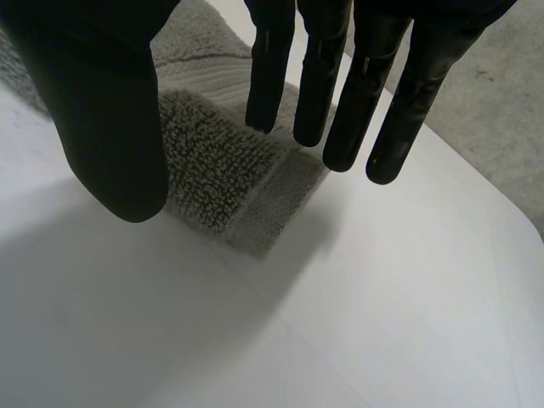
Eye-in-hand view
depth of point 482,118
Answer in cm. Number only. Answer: 53.8
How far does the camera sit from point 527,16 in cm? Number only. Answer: 47.0
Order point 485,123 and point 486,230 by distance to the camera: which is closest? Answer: point 486,230
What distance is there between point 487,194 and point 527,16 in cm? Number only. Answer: 25.5
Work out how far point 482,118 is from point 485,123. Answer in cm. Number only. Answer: 1.0
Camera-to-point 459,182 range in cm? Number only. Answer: 47.4
